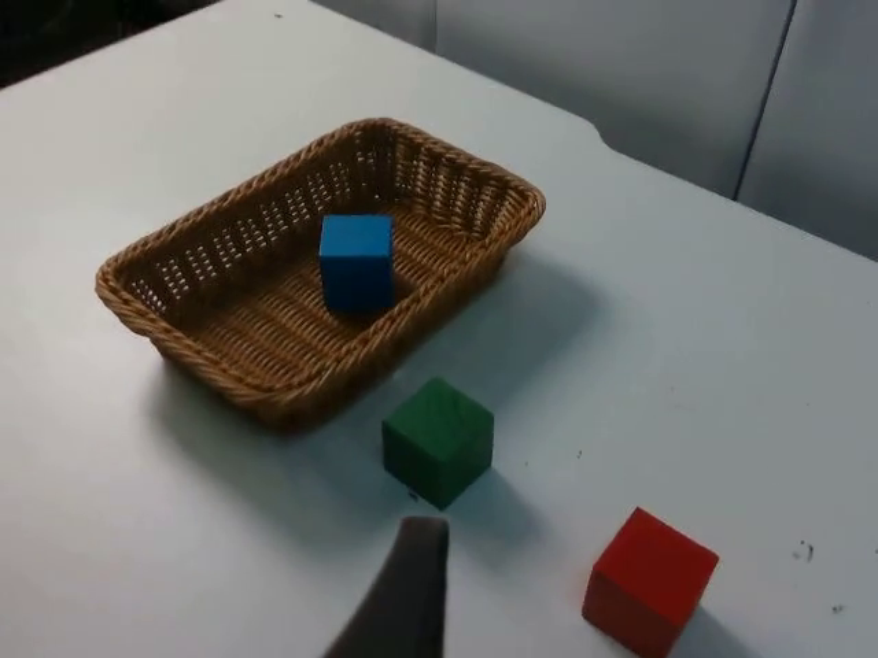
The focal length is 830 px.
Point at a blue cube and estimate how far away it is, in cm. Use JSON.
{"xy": [354, 240], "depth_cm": 59.7}
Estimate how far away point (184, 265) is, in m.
0.608
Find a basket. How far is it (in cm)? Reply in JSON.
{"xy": [221, 287], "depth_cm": 63.7}
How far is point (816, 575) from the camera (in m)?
0.491
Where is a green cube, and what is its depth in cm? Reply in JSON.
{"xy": [436, 435], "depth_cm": 49.2}
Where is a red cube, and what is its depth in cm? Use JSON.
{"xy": [650, 576], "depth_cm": 43.1}
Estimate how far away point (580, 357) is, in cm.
61.1
